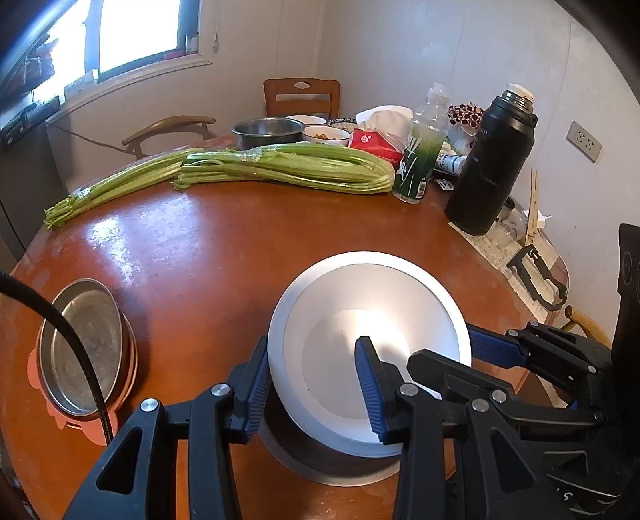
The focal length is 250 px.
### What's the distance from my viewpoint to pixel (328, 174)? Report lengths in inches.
Around 14.9 in.

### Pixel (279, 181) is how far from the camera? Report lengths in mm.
421 mm or so.

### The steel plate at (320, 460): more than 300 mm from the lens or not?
no

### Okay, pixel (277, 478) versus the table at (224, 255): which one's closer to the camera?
pixel (277, 478)

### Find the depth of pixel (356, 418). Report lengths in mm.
It's roughly 121 mm from the lens.

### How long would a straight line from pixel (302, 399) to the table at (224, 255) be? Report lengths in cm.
Estimated: 23.8 cm.

